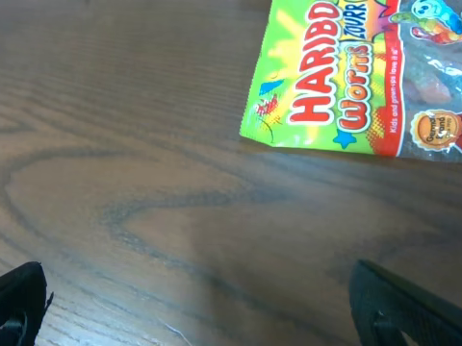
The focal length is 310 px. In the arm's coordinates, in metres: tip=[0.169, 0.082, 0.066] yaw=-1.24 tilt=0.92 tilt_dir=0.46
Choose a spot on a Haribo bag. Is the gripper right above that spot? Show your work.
Haribo bag: at (378, 78)
Spot straight below the gripper: (217, 306)
Error right in the picture ≈ 0.103 m
Error up in the picture ≈ 0.123 m
Picture right, in the arm's axes = (cos(yaw), sin(yaw)) = (cos(-1.24), sin(-1.24)) = (0.325, -0.946)
Picture up, in the arm's axes = (-sin(yaw), cos(yaw)) = (0.946, 0.325)
Move = error right * picture right + error up * picture up = 0.103 * (0.325, -0.946) + 0.123 * (0.946, 0.325) = (0.150, -0.057) m
Target = tip + move = (0.169, 0.082) + (0.150, -0.057) = (0.319, 0.025) m
Length of the move = sqrt(0.150^2 + (-0.057)^2) = 0.160 m
Lined up (within 0.02 m)? 0.160 >= 0.02, so no
